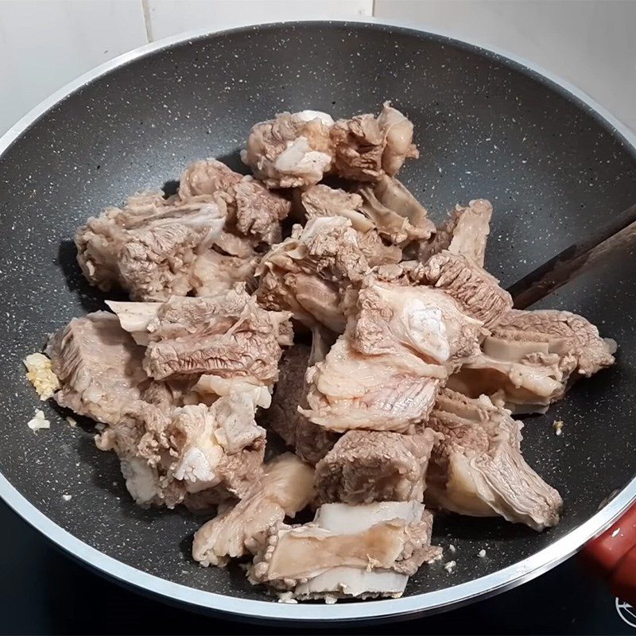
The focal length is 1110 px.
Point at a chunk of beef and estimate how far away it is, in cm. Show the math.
Position in the image: (348, 551)
Opposite edges: (251, 570), (429, 535)
Apparent span = √((429 − 251)² + (570 − 535)²) = 181 px
Physical span ≈ 7.0 cm
Depth = focal length × physical span ÷ apparent span = 1110 × 7.0 ÷ 181 = 42.9 cm
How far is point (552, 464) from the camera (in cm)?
49.5
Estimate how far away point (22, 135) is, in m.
0.534
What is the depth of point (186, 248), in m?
0.519
